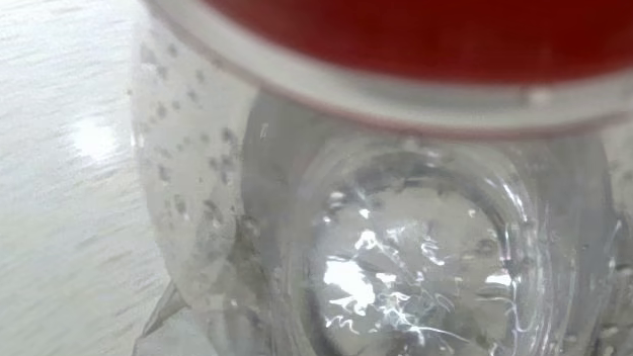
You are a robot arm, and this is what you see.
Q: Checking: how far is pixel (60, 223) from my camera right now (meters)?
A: 0.294 m
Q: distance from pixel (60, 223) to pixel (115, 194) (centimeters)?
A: 2.7 cm
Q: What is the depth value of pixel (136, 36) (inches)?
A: 13.3 in
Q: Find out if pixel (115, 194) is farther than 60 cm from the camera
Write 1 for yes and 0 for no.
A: 0
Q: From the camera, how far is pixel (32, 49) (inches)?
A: 13.3 in
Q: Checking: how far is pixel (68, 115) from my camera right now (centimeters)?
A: 31.9 cm
